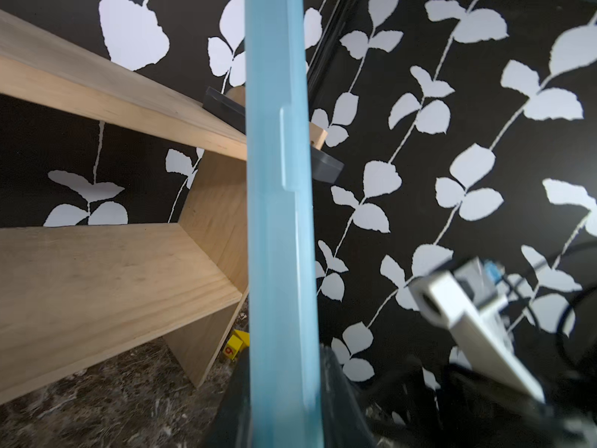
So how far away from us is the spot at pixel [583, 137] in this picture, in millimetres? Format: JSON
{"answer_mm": 512}
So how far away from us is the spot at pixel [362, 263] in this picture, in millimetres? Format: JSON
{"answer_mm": 736}
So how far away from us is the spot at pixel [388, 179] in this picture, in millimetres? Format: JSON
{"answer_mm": 691}
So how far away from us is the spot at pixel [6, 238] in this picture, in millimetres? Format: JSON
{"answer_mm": 280}
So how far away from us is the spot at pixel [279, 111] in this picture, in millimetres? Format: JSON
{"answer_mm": 69}
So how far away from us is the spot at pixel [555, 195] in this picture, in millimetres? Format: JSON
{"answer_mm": 537}
